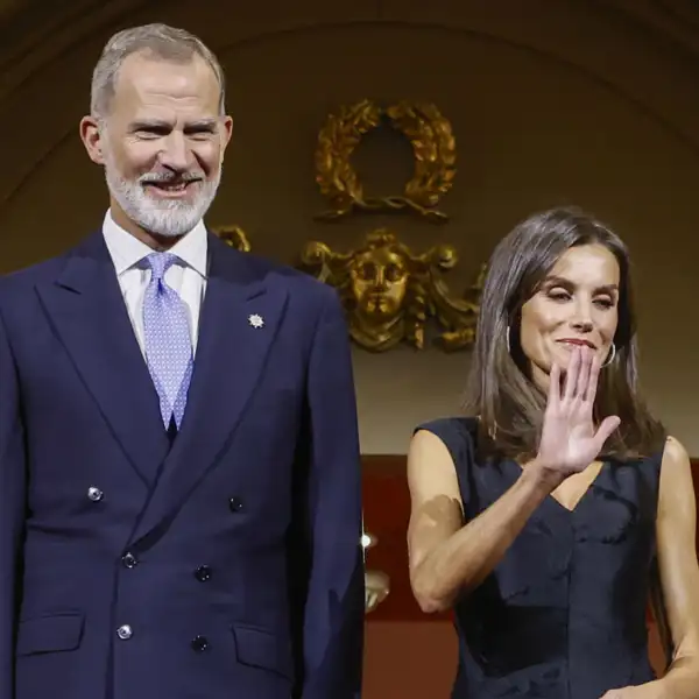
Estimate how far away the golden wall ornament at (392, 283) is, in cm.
1163.0
